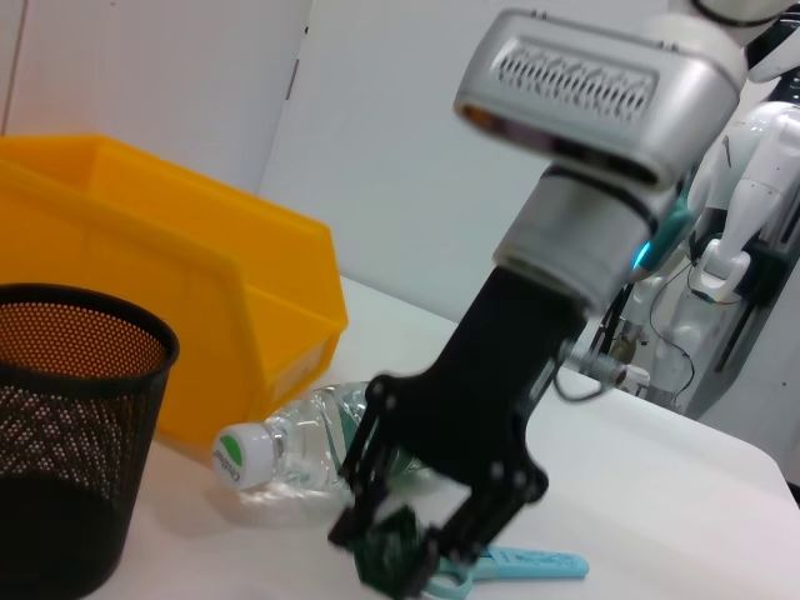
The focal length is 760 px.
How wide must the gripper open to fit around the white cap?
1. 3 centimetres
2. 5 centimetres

1

